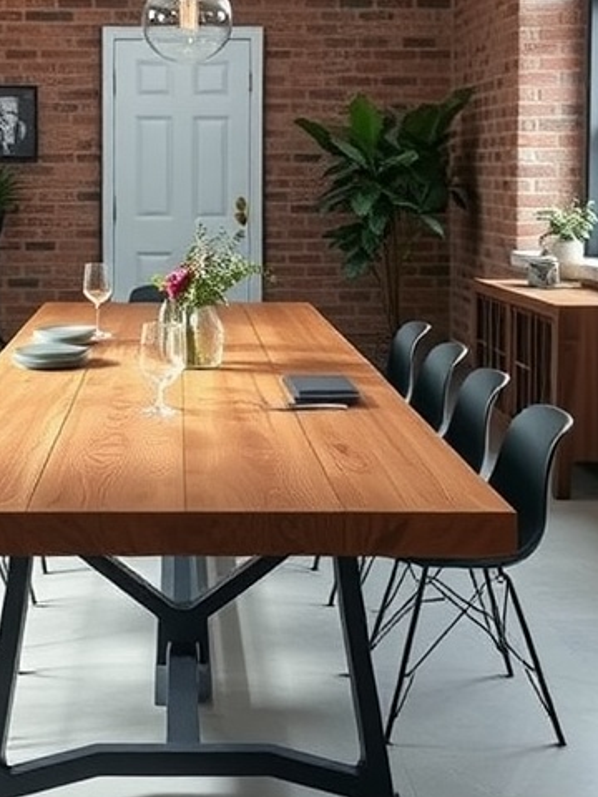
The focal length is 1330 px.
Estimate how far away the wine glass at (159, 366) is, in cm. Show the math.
Edges: (162, 315), (162, 417)
Real size ≈ 22.9 cm
Size in pixels = 417 − 315 = 102 px
Distance = focal length × real size ÷ size in pixels = 1330 × 22.9 ÷ 102 = 298.6 cm
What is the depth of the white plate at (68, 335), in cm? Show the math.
Edges: (32, 335), (96, 335)
Real size ≈ 19.6 cm
Size in pixels = 96 − 32 = 64 px
Distance = focal length × real size ÷ size in pixels = 1330 × 19.6 ÷ 64 = 407.3 cm
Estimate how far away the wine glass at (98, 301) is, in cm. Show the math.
Edges: (92, 262), (104, 339)
Real size ≈ 23.8 cm
Size in pixels = √((104 − 92)² + (339 − 262)²) = 78 px
Distance = focal length × real size ÷ size in pixels = 1330 × 23.8 ÷ 78 = 405.8 cm
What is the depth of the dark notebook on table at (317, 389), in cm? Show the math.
Edges: (286, 391), (359, 392)
Real size ≈ 16.8 cm
Size in pixels = √((359 − 286)² + (392 − 391)²) = 73 px
Distance = focal length × real size ÷ size in pixels = 1330 × 16.8 ÷ 73 = 306.1 cm
